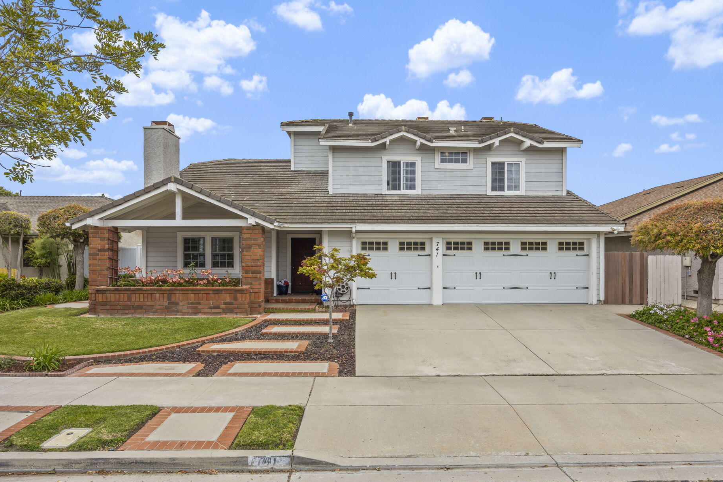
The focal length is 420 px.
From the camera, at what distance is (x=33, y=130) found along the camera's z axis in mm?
6706

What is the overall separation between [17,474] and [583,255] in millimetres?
14277

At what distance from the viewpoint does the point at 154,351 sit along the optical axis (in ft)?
26.2

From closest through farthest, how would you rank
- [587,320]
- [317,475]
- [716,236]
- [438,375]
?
[317,475]
[438,375]
[716,236]
[587,320]

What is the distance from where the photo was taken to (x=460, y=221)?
12.9 m

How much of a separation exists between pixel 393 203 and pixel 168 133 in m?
8.24

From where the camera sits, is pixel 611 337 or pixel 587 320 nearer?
pixel 611 337

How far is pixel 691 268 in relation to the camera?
14.5 meters

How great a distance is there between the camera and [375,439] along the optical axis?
4431mm

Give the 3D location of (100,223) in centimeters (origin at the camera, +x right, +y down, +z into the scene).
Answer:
(-708, -47, 1138)

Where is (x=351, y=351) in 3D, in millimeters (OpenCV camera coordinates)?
(-201, 2136, 8025)

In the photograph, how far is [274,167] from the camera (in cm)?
1670

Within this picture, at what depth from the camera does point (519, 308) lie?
41.0 feet

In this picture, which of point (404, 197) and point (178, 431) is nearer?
point (178, 431)

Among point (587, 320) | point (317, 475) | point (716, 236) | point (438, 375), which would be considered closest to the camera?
point (317, 475)

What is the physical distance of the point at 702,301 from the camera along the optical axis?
377 inches

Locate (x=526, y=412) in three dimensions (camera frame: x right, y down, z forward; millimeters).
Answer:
(2067, 2154, 5152)

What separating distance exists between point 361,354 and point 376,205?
6.88 metres

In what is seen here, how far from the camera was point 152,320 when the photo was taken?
34.3ft

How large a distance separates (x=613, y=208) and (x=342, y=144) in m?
17.1

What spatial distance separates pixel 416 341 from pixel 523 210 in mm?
7164

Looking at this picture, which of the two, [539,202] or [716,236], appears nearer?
[716,236]

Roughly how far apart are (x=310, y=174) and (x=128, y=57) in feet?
31.2
